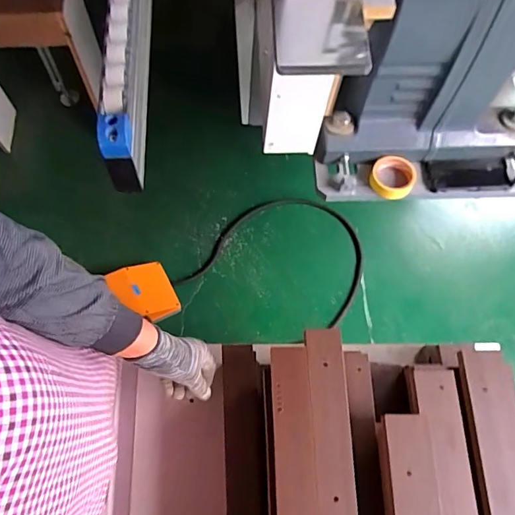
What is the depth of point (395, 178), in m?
0.927
